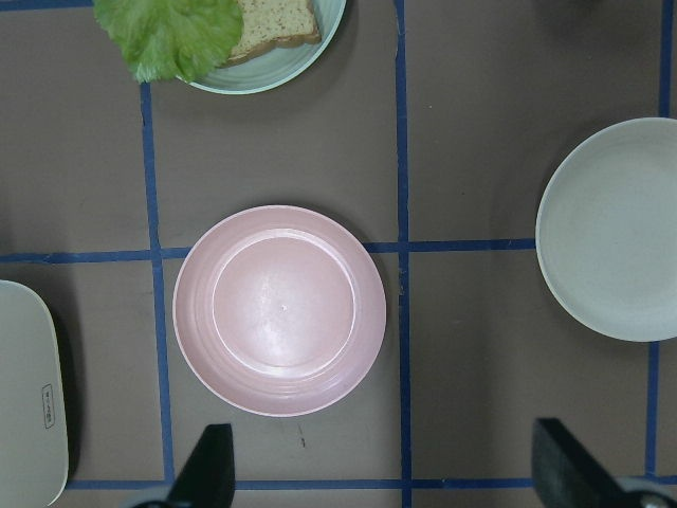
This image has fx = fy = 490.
viewer distance to the spot at <409, 187> ... 47.0 cm
the spot at <199, 93> distance from lens ... 46.8 cm
the spot at <123, 135> depth ... 47.4 cm
sensor-to-spot at <400, 342> distance ... 48.5 cm
viewer distance to the spot at <549, 337> ... 47.9 cm
